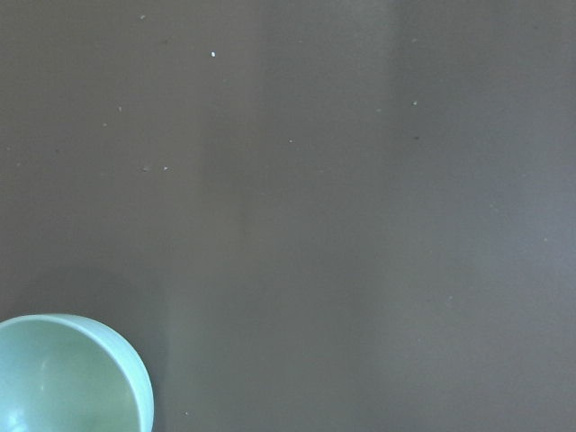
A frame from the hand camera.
Range to the spot at (280, 391)? Use a full sentence.
Answer:
The distance between the lens and the spot at (280, 391) is 29.5 centimeters.
Please give distance of the spot at (151, 309) from the spot at (246, 166). Use a full sentence.
Answer:
The vector from the spot at (151, 309) to the spot at (246, 166) has a length of 12.7 centimeters.
Depth of the spot at (46, 265) from the viewer? Use a full sentence.
Answer:
The distance from the camera to the spot at (46, 265) is 31.7 centimeters.
